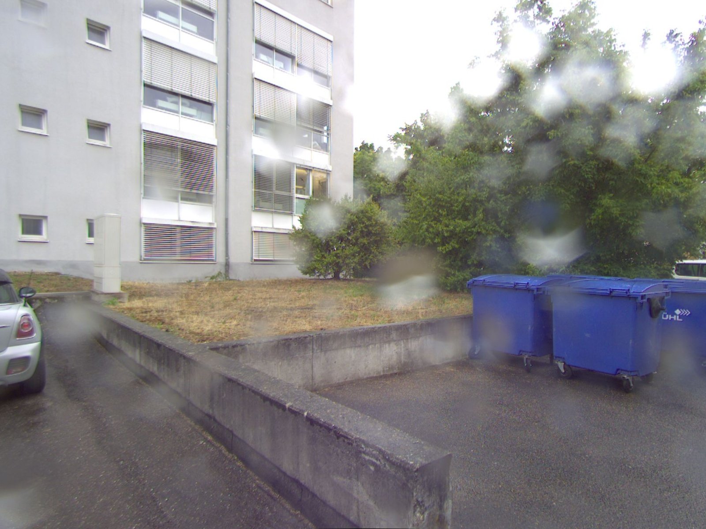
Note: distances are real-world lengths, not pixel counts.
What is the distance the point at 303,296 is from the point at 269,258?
995 cm

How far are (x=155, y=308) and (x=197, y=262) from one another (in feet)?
32.6

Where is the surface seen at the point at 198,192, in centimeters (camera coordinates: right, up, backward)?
(-641, 289, -1835)

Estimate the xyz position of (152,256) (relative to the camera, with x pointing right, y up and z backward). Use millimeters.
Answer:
(-7112, 264, -15754)

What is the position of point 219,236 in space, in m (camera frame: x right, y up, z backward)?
(-5.29, 1.07, -17.46)

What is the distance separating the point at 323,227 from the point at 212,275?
4.45 metres

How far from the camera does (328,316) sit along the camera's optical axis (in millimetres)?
6537

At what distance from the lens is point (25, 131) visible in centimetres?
1314

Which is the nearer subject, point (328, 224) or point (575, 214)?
point (575, 214)

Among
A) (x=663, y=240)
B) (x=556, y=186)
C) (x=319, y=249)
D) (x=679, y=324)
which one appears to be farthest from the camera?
(x=319, y=249)

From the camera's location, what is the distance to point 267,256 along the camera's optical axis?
62.6 feet

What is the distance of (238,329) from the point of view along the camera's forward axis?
5317mm

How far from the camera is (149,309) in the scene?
712cm

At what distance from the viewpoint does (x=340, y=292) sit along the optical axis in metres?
10.6

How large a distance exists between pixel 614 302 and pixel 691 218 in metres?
7.70

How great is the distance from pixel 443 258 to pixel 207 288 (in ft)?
20.9

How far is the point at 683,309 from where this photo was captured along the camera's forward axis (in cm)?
616

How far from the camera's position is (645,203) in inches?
440

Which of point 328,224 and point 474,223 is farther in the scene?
point 328,224

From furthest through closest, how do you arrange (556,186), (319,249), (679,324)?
(319,249) > (556,186) > (679,324)

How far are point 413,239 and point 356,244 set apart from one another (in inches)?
152

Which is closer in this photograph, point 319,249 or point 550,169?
point 550,169

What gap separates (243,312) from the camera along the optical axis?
22.2 ft
